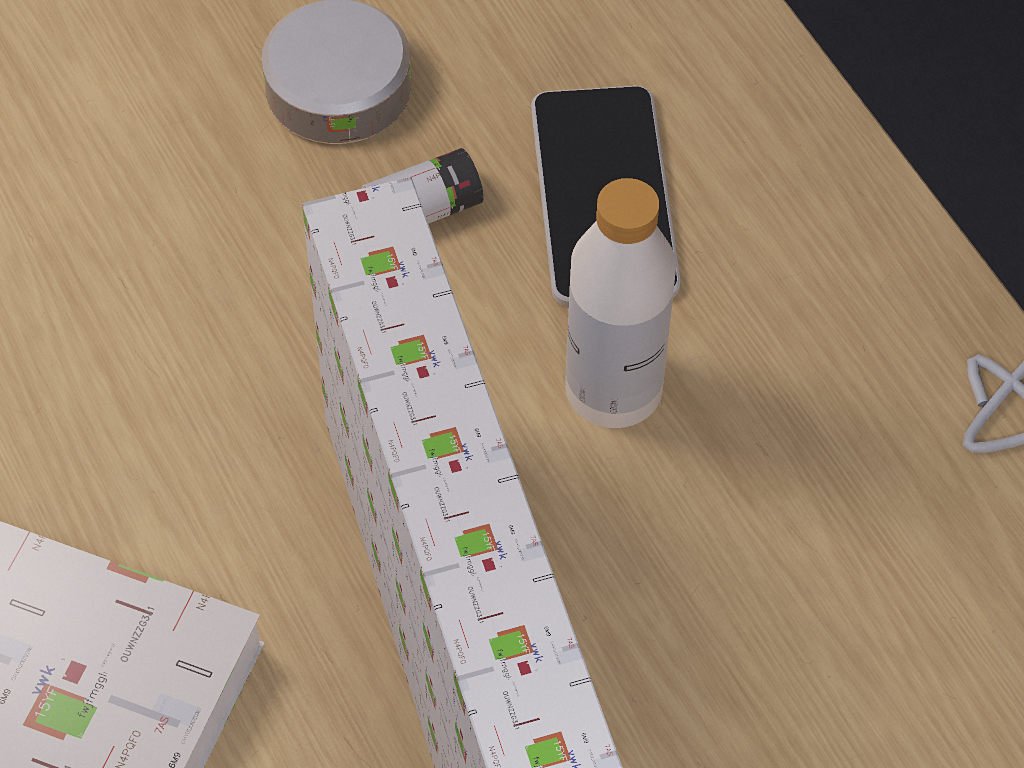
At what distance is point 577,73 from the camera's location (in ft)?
4.820

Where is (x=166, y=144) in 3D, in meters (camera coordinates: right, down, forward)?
(-0.198, -0.137, 1.440)

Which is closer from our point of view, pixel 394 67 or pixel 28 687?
pixel 28 687

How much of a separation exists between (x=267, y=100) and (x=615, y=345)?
11.77 inches

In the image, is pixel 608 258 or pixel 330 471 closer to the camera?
pixel 608 258

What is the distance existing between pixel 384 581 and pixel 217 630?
0.282ft

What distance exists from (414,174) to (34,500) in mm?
274

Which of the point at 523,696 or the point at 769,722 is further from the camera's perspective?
the point at 769,722

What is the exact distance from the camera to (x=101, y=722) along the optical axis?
1.214m

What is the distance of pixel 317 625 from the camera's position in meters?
1.278

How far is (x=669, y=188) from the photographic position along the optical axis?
56.12 inches

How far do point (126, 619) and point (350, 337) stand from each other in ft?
0.699

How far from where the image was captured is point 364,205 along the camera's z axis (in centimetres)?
117.1

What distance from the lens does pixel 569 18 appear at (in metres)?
1.491

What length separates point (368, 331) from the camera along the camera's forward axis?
113.4 cm

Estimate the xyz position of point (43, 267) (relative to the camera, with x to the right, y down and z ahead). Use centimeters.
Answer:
(-26.0, -6.5, 139.4)

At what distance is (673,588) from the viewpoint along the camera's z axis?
50.83 inches

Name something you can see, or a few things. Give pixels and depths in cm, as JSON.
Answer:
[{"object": "bottle", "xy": [620, 309], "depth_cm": 124.4}]
